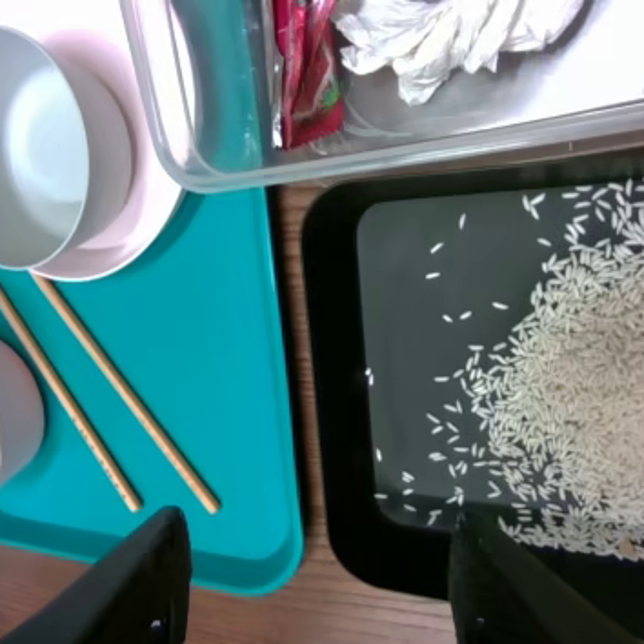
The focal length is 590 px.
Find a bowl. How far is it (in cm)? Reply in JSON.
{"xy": [24, 128], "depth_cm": 35.0}
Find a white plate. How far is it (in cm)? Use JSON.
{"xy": [77, 28], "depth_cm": 32.1}
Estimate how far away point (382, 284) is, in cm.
28.2
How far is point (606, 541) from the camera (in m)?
0.265
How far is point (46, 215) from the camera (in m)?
0.354
